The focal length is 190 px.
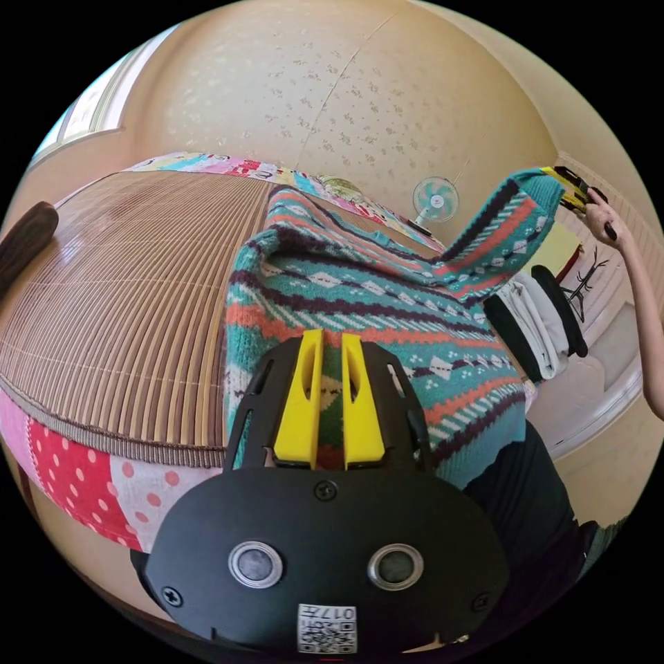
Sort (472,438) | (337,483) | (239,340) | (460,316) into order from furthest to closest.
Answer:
(460,316) → (472,438) → (239,340) → (337,483)

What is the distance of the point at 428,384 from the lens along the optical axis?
0.232m

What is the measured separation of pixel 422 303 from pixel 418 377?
0.224m

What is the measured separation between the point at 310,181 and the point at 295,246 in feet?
4.414

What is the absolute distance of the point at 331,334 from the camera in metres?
0.224

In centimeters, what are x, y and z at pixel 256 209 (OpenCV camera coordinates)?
(-20.5, -33.8, 42.4)

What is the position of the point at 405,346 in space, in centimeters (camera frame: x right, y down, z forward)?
(10.1, 1.1, 26.5)

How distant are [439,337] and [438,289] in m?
0.278

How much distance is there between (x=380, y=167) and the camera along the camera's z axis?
1363 mm

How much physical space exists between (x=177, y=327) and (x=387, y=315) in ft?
0.909

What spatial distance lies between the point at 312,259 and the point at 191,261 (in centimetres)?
19.1

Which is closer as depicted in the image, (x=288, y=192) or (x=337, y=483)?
(x=337, y=483)

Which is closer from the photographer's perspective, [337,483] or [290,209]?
[337,483]

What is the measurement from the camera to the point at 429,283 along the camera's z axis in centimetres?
50.4

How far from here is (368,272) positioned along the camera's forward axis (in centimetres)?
37.0

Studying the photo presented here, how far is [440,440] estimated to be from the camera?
190 millimetres

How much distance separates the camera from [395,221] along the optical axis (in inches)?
52.03

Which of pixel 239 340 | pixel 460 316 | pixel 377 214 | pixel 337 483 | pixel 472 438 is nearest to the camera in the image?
pixel 337 483

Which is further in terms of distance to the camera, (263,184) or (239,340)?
(263,184)

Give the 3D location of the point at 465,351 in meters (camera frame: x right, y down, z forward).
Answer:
(0.265, 0.025, 0.341)

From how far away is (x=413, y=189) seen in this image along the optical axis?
1554 mm

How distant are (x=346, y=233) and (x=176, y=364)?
18.67 inches

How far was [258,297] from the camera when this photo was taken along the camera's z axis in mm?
189
